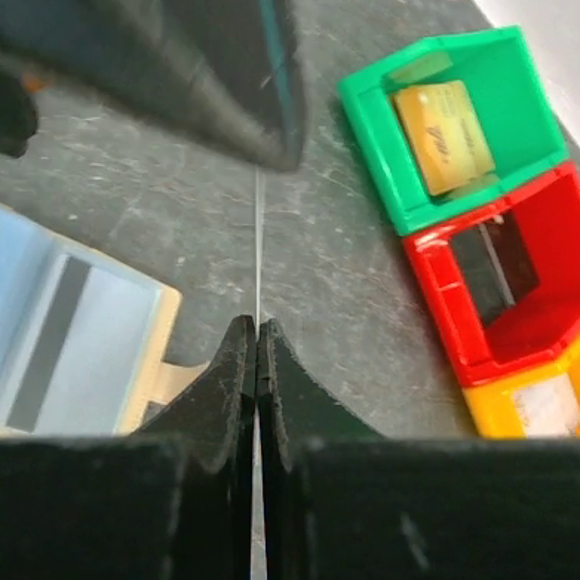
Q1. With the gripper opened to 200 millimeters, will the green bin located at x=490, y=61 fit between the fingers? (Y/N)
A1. Y.

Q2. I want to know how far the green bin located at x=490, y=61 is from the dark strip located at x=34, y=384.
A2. 17.3 inches.

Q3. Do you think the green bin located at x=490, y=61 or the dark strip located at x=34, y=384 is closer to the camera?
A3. The dark strip.

